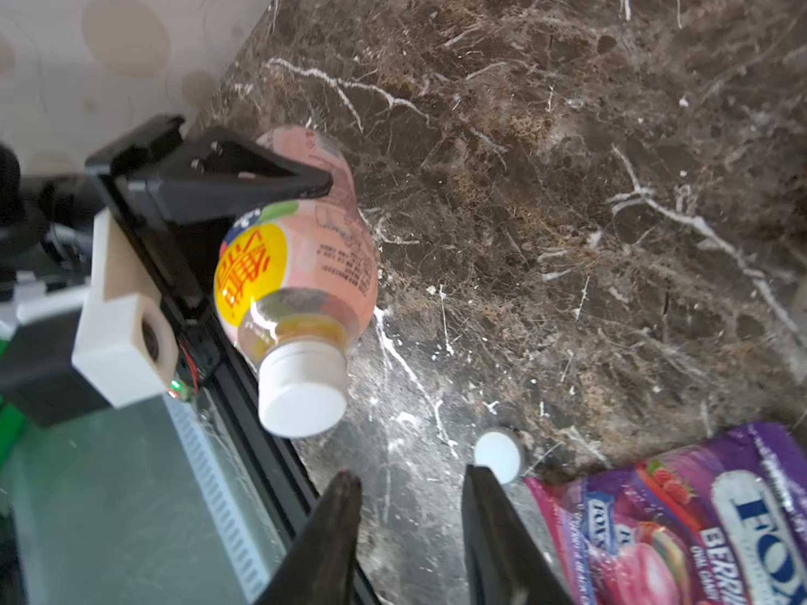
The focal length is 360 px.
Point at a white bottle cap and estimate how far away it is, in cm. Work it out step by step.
Location: (303, 373)
Edge pixels: (302, 340), (303, 436)
Apparent size = sqrt((303 - 302)**2 + (436 - 340)**2) = 96 px
Actual size ~ 3.4 cm
Distance from the camera = focal length * actual size / apparent size = 360 * 3.4 / 96 = 12.8 cm
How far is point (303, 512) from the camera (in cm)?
37.1
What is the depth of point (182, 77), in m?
0.604
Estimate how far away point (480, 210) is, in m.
0.350
